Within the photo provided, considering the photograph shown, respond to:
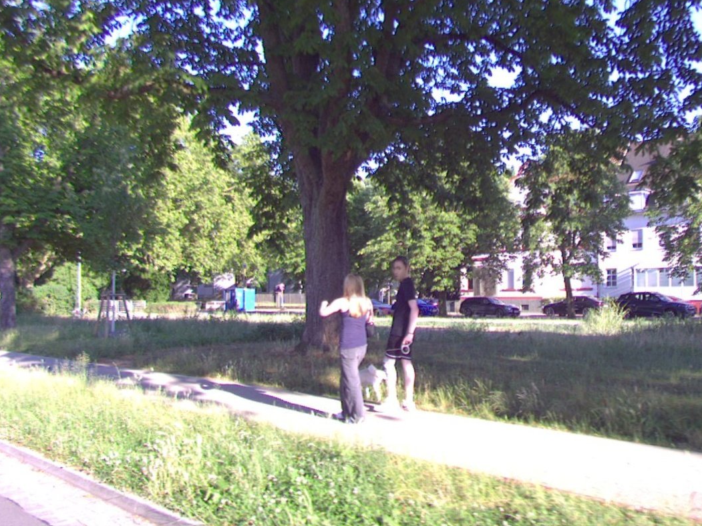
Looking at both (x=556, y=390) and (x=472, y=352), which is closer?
(x=556, y=390)

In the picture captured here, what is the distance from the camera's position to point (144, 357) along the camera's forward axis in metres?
16.6

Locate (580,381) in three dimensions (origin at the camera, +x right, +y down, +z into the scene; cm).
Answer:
(308, 154, 855)

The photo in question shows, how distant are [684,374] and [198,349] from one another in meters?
11.7

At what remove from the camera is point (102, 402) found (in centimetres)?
948

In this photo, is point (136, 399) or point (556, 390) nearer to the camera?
point (556, 390)

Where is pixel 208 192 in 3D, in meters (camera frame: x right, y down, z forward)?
(-12.22, -5.97, 61.24)

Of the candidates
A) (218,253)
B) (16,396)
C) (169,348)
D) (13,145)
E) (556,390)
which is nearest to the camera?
(556,390)

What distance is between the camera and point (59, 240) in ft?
105

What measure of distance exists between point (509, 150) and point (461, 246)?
101 ft

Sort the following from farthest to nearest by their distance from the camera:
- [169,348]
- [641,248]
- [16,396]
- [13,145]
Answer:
[641,248]
[13,145]
[169,348]
[16,396]

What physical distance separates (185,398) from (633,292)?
45179 mm

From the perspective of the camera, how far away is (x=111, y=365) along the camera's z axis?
15.8 meters

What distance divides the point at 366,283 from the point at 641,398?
337 cm

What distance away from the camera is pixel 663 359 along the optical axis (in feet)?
35.9

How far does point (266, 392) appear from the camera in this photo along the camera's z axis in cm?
1038

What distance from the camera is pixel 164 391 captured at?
1111 cm

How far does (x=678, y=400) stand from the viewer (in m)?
6.77

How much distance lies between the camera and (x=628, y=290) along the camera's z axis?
48.8m

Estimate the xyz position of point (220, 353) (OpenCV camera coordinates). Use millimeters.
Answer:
(-2899, 2026, 15780)

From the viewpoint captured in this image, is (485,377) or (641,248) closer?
(485,377)

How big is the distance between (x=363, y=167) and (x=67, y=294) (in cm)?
5039

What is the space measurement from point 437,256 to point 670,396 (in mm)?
32866
